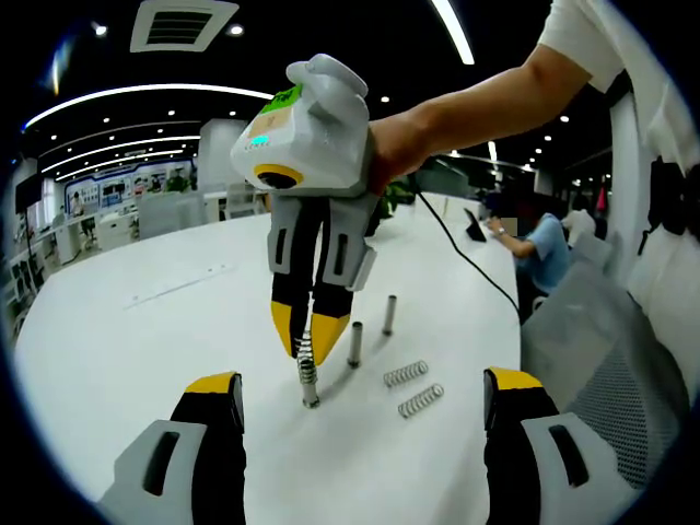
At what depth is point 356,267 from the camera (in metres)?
0.150

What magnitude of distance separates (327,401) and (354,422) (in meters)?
0.036

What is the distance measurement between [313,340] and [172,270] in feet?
1.671

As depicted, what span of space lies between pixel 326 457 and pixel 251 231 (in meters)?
0.827

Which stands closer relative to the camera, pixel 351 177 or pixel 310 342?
pixel 351 177

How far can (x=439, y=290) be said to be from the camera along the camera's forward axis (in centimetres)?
46.2

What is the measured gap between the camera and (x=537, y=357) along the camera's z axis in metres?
0.253

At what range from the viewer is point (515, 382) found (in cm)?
7.7

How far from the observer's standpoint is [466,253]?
0.731 metres

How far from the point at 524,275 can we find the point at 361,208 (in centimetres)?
119.2

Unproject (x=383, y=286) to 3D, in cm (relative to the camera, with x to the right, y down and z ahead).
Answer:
(4.8, 3.9, 46.4)

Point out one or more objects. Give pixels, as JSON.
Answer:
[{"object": "white table", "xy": [120, 328]}]

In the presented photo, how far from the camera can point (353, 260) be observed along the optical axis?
0.150 meters

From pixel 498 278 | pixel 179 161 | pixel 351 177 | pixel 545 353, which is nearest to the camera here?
pixel 351 177

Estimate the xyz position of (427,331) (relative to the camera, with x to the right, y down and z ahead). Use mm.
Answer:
(101, 97, 326)

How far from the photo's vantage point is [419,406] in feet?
0.661

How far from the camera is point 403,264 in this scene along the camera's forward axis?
588 mm

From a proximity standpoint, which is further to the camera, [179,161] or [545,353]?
[179,161]
